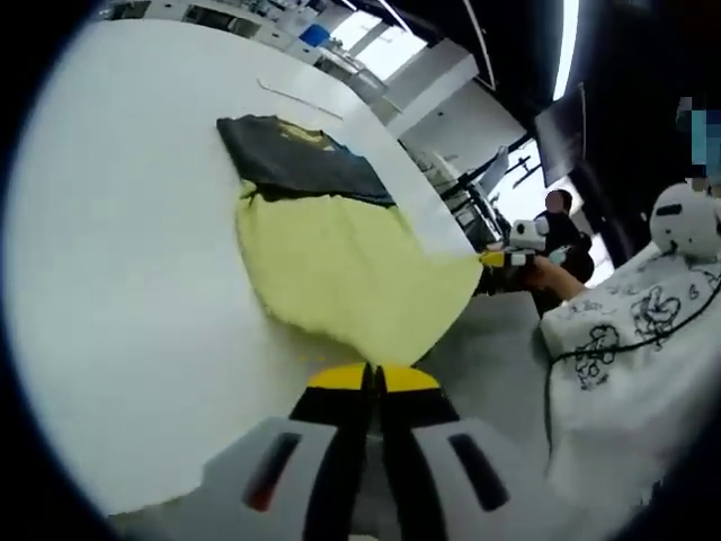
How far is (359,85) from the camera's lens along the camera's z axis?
7.480ft

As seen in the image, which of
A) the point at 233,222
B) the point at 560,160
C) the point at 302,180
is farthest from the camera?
the point at 560,160

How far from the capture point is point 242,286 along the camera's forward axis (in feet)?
0.586

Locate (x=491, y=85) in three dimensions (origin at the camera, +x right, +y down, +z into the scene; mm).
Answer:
(2611, -3877, 3551)

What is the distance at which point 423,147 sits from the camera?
4.940 meters

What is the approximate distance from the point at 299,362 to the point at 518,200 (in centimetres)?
500.3

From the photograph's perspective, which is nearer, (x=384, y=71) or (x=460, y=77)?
(x=460, y=77)

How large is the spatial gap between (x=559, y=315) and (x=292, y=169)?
41.8 centimetres

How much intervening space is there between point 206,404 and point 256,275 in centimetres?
11.9

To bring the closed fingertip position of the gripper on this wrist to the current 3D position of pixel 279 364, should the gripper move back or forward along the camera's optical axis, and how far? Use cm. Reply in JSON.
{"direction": "forward", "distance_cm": 4.4}

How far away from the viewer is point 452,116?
4.448 meters

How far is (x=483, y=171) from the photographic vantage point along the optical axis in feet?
3.391

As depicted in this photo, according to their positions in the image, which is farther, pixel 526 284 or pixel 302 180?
pixel 526 284

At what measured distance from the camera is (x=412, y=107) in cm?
384.5

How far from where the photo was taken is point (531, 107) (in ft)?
10.180

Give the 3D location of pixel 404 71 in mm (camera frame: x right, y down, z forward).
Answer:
(673, -3841, 3560)

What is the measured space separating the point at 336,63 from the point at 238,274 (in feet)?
10.720

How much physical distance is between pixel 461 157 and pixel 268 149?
17.317 feet

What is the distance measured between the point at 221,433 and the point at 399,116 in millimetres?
4903

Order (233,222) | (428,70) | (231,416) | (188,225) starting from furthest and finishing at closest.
(428,70) > (233,222) > (188,225) > (231,416)

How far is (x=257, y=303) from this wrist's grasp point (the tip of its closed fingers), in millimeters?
111

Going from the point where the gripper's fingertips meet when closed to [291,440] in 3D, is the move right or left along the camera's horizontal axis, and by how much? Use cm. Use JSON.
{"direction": "left", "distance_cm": 2.1}

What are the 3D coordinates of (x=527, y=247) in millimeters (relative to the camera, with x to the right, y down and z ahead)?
(335, -36, 429)

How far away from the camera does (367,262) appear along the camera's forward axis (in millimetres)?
316

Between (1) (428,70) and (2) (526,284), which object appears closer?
(2) (526,284)

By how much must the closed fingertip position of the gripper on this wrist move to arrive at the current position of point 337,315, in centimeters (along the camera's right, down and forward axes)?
(-3.1, 0.0, 10.5)

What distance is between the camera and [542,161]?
84.7 centimetres
